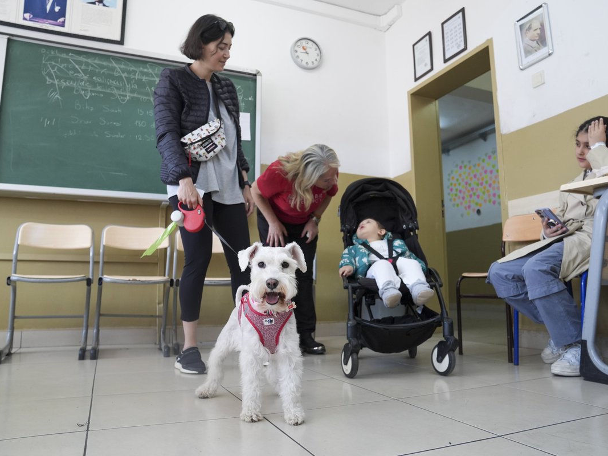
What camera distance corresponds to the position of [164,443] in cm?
126

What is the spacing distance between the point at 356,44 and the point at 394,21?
1.53ft

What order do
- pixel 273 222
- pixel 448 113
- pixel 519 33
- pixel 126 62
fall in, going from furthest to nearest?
pixel 448 113 → pixel 126 62 → pixel 519 33 → pixel 273 222

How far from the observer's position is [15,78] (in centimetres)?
339

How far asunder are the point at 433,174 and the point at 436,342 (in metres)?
1.66

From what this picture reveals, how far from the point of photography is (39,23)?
11.7 ft

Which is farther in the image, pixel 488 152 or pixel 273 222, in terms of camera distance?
pixel 488 152

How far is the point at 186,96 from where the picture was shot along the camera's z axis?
2.17 m

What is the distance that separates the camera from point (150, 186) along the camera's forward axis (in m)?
3.67

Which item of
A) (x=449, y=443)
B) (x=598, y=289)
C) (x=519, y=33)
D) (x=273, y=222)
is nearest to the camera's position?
(x=449, y=443)

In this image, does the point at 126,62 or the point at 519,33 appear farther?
the point at 126,62

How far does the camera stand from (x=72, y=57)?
3.55 m

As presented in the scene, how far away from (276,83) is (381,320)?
2766mm

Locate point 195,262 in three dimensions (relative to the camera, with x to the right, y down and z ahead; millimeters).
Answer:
(-540, 171, 2151)

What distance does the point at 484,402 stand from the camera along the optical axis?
1639 mm

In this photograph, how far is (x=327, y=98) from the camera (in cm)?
446

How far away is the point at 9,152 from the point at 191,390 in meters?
2.59

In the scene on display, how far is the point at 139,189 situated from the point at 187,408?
7.95 ft

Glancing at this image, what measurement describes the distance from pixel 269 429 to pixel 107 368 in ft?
5.09

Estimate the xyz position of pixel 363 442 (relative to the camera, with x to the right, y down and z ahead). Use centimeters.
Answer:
(17, 62, 124)

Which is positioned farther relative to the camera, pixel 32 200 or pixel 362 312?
pixel 32 200

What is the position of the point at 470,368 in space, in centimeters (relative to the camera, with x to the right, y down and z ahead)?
(92, 77, 234)

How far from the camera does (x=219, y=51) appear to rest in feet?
7.09
